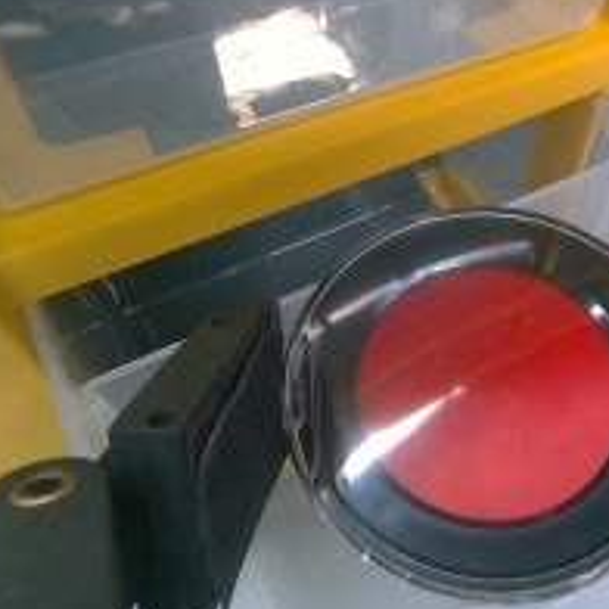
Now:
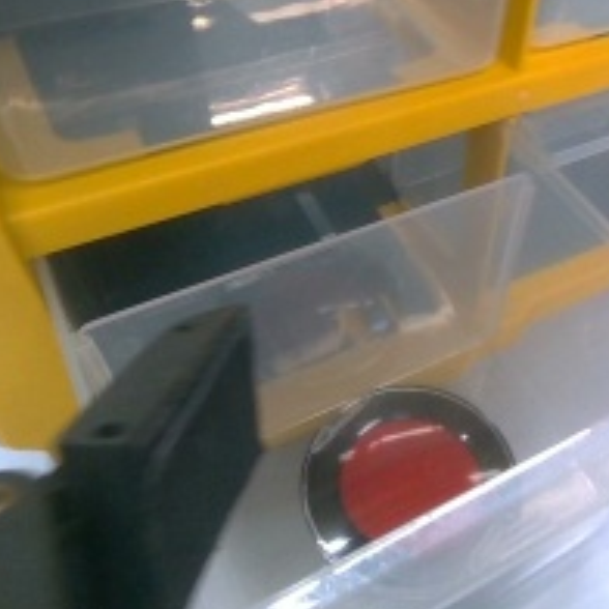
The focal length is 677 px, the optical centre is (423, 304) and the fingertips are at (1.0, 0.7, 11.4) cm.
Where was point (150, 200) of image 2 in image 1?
[169, 221]
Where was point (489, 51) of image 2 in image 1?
[590, 3]
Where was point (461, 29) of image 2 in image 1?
out of view
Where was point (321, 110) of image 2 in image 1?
[381, 93]
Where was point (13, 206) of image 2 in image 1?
out of view
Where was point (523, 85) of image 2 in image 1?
out of view
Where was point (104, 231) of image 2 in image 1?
[111, 265]
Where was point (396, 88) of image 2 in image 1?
[476, 60]
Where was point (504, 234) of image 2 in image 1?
[591, 229]
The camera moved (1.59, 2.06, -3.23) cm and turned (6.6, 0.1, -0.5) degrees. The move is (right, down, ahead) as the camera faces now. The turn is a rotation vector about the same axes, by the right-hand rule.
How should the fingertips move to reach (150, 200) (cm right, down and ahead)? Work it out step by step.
Same point in image 1: (169, 221)
Lens distortion: small
Corrected for the turn = (169, 221) rotated by (-6.6, -0.1, 0.5) degrees = (170, 297)
Disparity in y = 297 - 200 = 97 px
Pixels from centre = 297 - 304 = -7 px
Depth = (focal length * move down - pixels from centre * move ahead) / disparity = (677 * 2.06 - (-7) * (-3.23)) / 97 = (1394.62 - 22.61) / 97 = 1372.01 / 97 = 14.1 cm
Right of the camera = (x - centre x) * depth / focal length = (150 - 423) * 14.1 / 677 = -5.7 cm
Down from the camera = (y - centre y) * depth / focal length = (200 - 304) * 14.1 / 677 = -2.2 cm
From the fingertips = (right, down, depth) - fingertips = (-5.7, -2.2, 14.1) - (1.0, 0.7, 11.4) = (-6.7, -2.9, 2.7) cm
Would the fingertips close on that exact spot? no
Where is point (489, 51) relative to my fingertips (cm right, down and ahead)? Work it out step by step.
Same point in image 1: (590, 3)
Lens distortion: small
Corrected for the turn = (590, 3) rotated by (-6.6, -0.1, 0.5) degrees = (584, 94)
Disparity in x = 584 - 489 = 95 px
Pixels from centre = 584 - 423 = 161 px
Depth = (focal length * move right - pixels from centre * move ahead) / disparity = (677 * 1.59 - 161 * (-3.23)) / 95 = (1076.43 - (-520.03)) / 95 = 1596.46 / 95 = 16.8 cm
Right of the camera = (x - centre x) * depth / focal length = (489 - 423) * 16.8 / 677 = 1.6 cm
Down from the camera = (y - centre y) * depth / focal length = (51 - 304) * 16.8 / 677 = -6.3 cm
From the fingertips = (right, down, depth) - fingertips = (1.6, -6.3, 16.8) - (1.0, 0.7, 11.4) = (0.6, -7.0, 5.4) cm
Would the fingertips close on that exact spot? no
